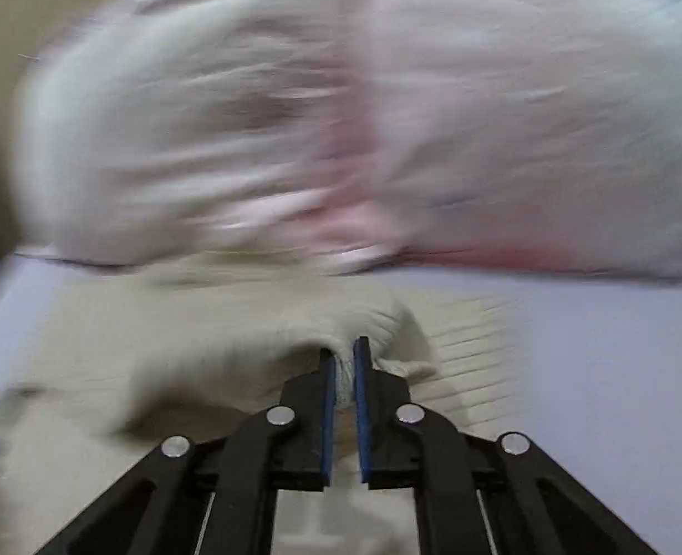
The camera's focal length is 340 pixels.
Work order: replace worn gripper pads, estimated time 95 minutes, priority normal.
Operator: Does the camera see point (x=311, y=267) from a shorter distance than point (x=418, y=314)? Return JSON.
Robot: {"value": false}
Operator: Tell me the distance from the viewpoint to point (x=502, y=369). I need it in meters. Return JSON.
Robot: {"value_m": 0.223}
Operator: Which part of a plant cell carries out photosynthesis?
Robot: The chloroplast
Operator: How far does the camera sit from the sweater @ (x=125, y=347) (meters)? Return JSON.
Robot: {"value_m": 0.252}
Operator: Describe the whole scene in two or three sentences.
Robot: A black gripper with blue-edged jaws is pinching a fold of a beige ribbed knit item that lies on a pale surface. Behind it is a large, blurry, puffy mass in white and pink.
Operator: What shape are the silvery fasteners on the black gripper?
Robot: Round, like discs
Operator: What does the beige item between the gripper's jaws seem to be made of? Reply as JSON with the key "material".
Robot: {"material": "knitted fabric"}
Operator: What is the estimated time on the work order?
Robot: The estimated time is 95 minutes.
